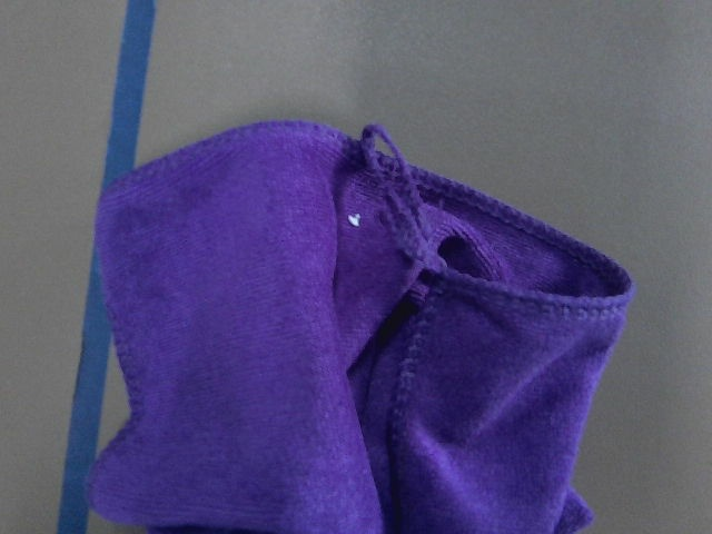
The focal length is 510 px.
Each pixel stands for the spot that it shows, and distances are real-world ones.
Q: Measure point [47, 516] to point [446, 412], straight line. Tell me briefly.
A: Best guess: 0.141 m.
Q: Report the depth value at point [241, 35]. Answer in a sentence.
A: The camera is 0.172 m from point [241, 35].
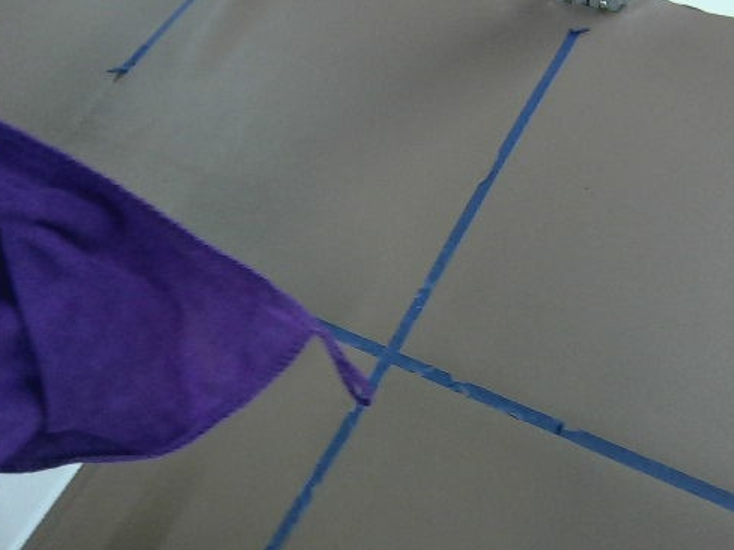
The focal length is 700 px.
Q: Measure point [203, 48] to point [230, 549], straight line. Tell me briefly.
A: Best guess: 0.487 m.
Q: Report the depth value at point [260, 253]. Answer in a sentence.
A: The camera is 0.559 m from point [260, 253].
